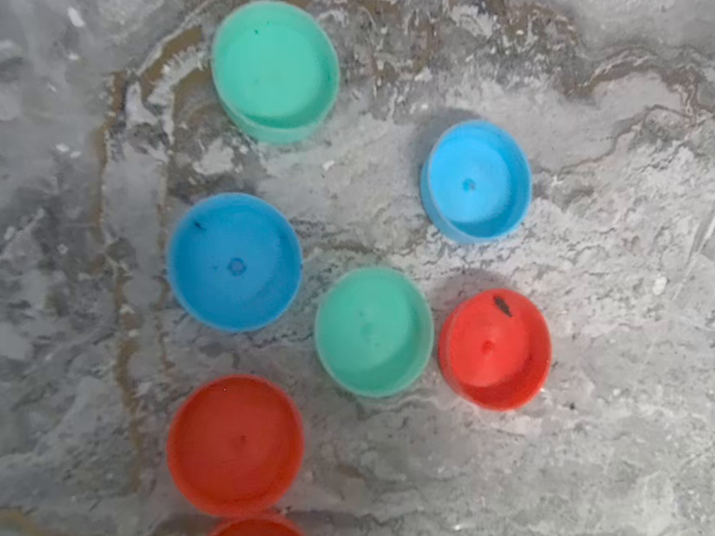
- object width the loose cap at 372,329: 1 inch.
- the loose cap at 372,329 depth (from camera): 5 inches.
